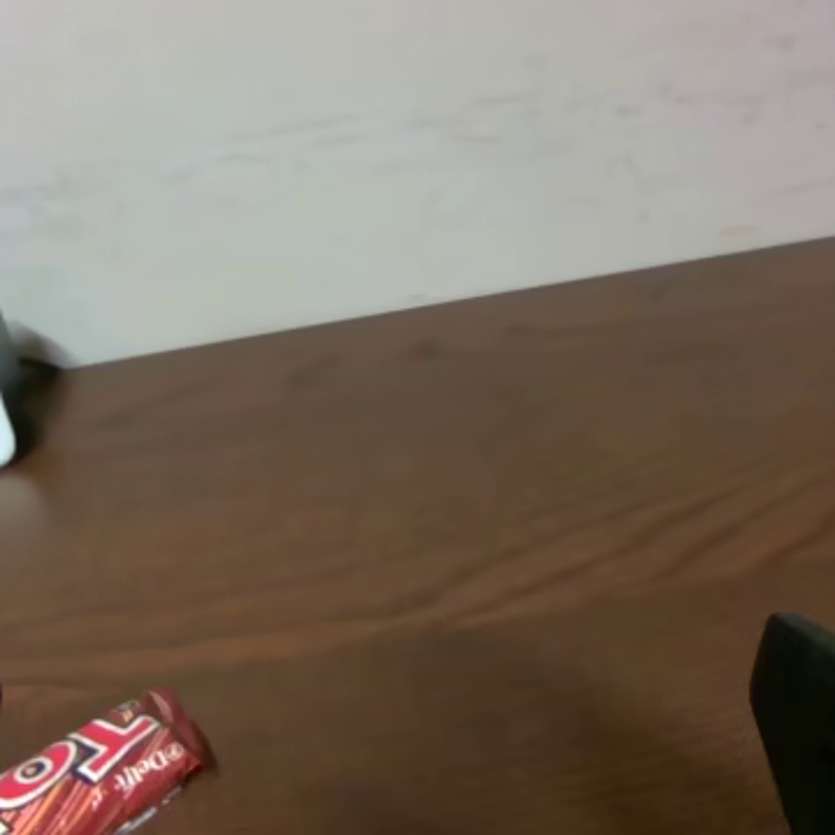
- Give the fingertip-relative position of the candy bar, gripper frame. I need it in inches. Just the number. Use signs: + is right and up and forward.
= [-3.6, -5.7, 4.1]
